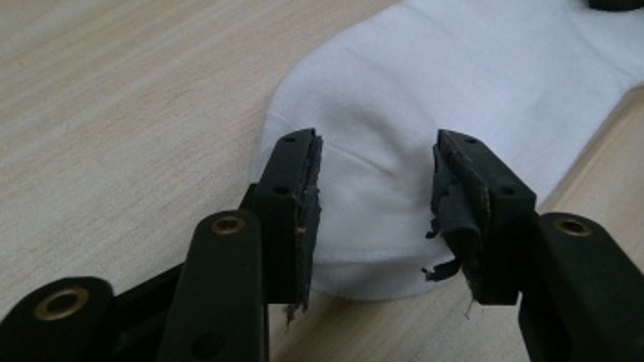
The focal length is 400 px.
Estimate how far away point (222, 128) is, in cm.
12.2
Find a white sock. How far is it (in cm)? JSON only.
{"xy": [490, 60], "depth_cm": 13.7}
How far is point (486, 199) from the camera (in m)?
0.071
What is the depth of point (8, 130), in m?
0.111
